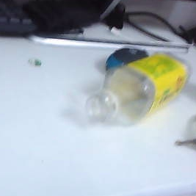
Judging by depth only, is the point at (x=54, y=7) nearer to the viewer than the point at (x=112, y=130)? Return a boolean.
=> False
How far back from the lens is the point at (x=0, y=53)? Measure in centimeters. No need to be exact.
=> 45
How much further from the camera does the point at (x=48, y=7) appear to be than the point at (x=117, y=120)? Measure in centimeters. No need to be exact.
=> 18
